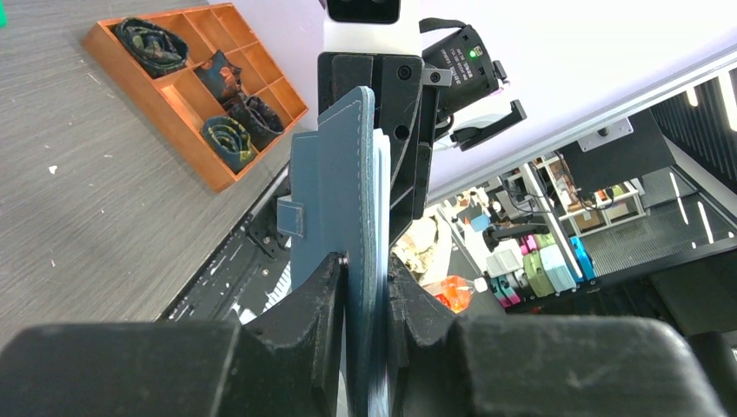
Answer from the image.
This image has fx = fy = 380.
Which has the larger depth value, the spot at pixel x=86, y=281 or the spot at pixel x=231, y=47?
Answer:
spot at pixel x=231, y=47
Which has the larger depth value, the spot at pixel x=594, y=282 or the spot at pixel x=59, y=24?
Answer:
spot at pixel x=594, y=282
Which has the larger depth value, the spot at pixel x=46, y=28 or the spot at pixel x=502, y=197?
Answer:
spot at pixel x=502, y=197
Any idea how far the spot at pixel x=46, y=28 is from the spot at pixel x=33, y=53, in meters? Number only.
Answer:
0.049
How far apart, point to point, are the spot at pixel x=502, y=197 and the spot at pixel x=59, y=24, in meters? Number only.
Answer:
0.976
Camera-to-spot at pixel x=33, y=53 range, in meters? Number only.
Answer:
0.432
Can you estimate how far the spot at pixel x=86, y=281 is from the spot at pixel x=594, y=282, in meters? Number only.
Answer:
4.856
